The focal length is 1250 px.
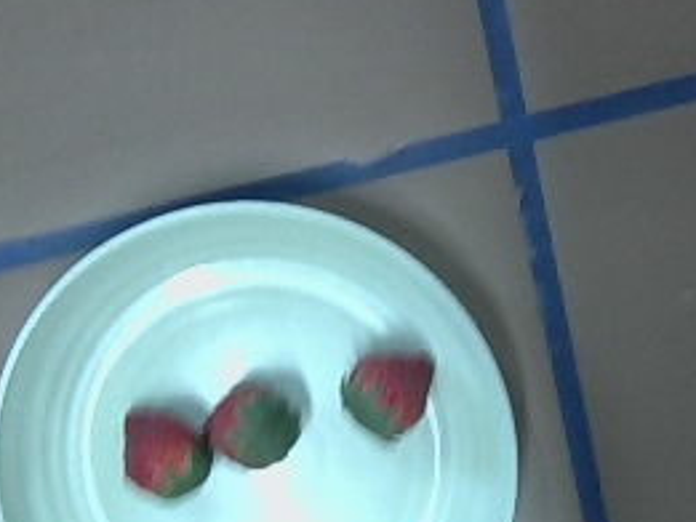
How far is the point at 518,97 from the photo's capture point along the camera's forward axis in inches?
18.12

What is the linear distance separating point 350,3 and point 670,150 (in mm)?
128

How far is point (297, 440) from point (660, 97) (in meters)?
0.185

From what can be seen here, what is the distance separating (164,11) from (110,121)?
1.74 inches

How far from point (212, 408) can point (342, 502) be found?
6.2 cm

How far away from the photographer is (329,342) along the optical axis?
0.471 m

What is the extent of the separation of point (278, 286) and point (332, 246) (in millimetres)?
26

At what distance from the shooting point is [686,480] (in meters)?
0.473

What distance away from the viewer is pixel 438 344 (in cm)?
46.2

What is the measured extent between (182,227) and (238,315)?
40 millimetres

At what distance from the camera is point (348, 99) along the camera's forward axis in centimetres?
46.6

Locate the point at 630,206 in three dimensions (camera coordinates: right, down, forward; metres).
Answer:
(0.105, -0.020, 0.462)

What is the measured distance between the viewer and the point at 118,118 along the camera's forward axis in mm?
473

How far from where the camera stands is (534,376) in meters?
0.473

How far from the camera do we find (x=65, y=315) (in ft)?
1.532

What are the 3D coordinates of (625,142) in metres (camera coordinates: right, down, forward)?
(0.102, -0.043, 0.459)

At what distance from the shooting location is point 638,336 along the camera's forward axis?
0.468 m

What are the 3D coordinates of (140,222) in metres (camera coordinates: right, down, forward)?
(-0.078, -0.014, 0.478)
